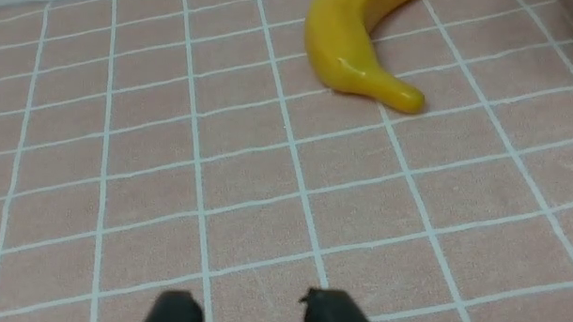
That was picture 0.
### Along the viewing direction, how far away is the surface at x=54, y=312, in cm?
33.7

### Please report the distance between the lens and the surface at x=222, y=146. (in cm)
41.3

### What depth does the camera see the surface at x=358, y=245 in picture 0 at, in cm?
34.4

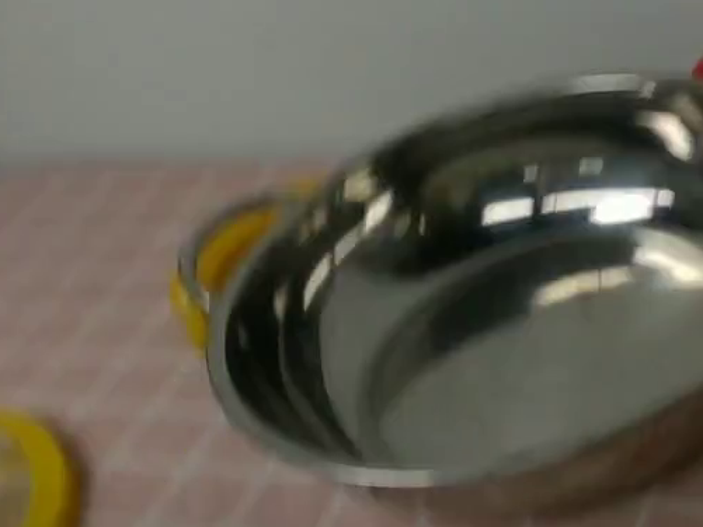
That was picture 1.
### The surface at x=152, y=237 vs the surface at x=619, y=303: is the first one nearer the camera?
no

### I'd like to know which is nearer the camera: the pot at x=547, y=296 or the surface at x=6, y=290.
pot at x=547, y=296

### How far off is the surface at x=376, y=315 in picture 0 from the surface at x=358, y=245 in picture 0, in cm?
3.8

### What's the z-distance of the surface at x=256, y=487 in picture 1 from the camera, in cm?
55.5

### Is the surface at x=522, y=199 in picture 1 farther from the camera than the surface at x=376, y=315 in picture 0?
yes

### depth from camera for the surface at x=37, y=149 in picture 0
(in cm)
43.4

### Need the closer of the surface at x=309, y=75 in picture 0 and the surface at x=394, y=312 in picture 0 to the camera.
surface at x=394, y=312 in picture 0

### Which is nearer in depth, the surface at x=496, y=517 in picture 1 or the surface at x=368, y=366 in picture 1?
surface at x=496, y=517 in picture 1

